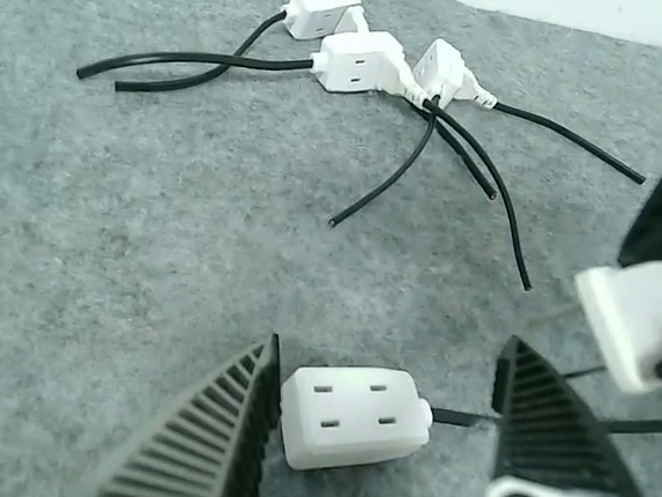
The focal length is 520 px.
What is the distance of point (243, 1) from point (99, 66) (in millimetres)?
128

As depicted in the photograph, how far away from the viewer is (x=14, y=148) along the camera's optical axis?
215mm

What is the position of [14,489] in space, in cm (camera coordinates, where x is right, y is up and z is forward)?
(-8.9, -6.8, 14.5)

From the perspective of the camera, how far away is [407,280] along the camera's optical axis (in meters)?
0.243

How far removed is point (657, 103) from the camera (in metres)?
0.470

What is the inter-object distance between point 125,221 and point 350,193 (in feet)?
0.360

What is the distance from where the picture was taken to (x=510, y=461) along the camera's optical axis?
0.086 metres

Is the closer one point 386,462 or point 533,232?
point 386,462

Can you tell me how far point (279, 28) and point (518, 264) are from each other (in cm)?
21.1

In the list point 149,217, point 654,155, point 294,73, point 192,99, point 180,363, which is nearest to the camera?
point 180,363

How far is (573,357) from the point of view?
0.818 ft

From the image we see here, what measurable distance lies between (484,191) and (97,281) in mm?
209

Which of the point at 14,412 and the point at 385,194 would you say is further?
the point at 385,194

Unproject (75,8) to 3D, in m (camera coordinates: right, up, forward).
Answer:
(-0.137, 0.128, 0.283)

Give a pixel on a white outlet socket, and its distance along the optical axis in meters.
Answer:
(354, 416), 0.172 meters

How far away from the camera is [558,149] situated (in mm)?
363

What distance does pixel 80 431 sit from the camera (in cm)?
16.0

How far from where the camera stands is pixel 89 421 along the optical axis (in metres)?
0.163
